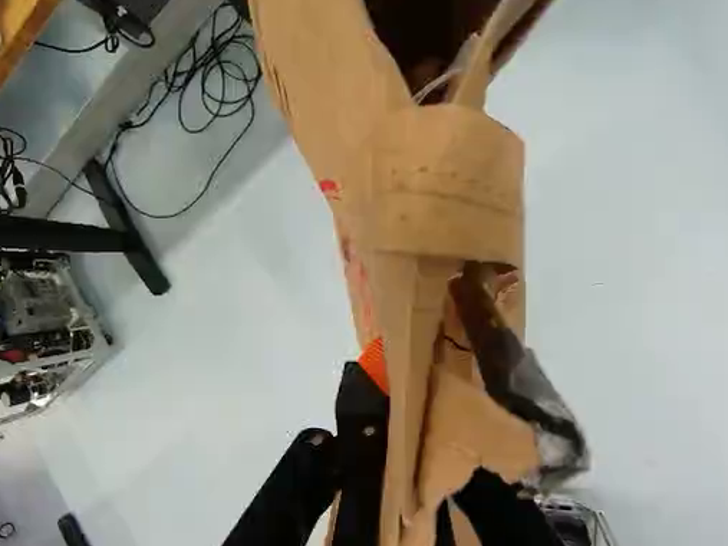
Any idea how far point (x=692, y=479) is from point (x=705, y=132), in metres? approx. 0.862 metres
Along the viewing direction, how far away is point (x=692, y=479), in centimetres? approx. 75.6 centimetres
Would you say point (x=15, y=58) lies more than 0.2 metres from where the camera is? yes
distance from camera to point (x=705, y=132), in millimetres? approx. 775 millimetres
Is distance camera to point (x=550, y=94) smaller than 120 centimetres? yes
